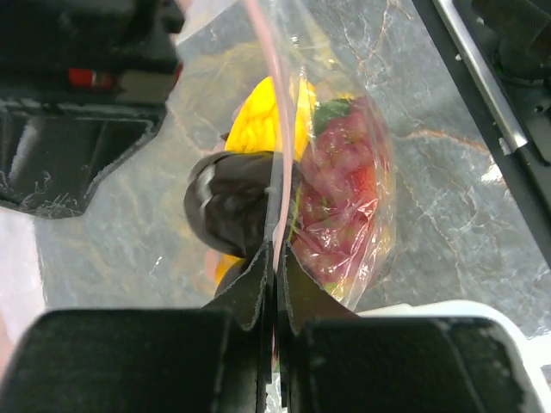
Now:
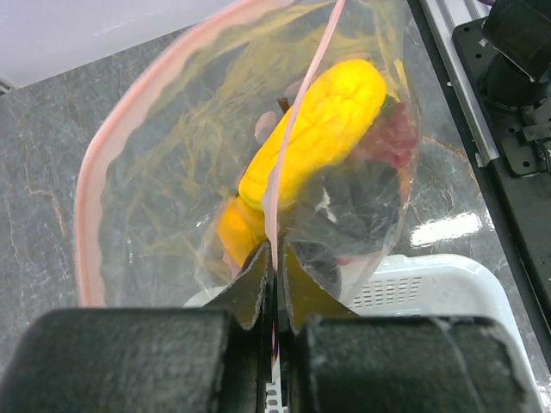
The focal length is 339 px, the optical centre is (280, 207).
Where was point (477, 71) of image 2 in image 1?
[486, 40]
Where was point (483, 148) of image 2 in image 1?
[507, 132]
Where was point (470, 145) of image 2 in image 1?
[492, 130]
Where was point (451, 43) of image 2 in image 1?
[453, 8]
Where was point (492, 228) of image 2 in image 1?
[525, 231]
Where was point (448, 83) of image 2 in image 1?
[457, 56]
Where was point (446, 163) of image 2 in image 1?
[462, 161]
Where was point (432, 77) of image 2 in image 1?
[434, 55]
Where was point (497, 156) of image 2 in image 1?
[524, 141]
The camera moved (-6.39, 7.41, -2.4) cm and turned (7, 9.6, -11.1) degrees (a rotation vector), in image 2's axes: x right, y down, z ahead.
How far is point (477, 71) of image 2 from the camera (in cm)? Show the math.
In image 1: (486, 40)
Lens distortion: small
With the camera's turn undone = (486, 40) rotated by (-7, -9.6, 11.1) degrees = (429, 132)
Parallax in y = 132 − 71 = 61 px
Pixels from centre = 132 − 207 = -75 px
Depth = (focal length × move down − pixels from centre × move ahead) / parallax = (339 × 7.41 − (-75) × (-2.4)) / 61 = (2511.99 − 180) / 61 = 2331.99 / 61 = 38.2 cm
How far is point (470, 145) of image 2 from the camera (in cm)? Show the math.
In image 1: (492, 130)
Lens distortion: small
With the camera's turn undone = (492, 130) rotated by (-7, -9.6, 11.1) degrees = (424, 210)
Parallax in y = 210 − 145 = 65 px
Pixels from centre = 210 − 207 = 3 px
Depth = (focal length × move down − pixels from centre × move ahead) / parallax = (339 × 7.41 − 3 × (-2.4)) / 65 = (2511.99 − (-7.2)) / 65 = 2519.19 / 65 = 38.8 cm
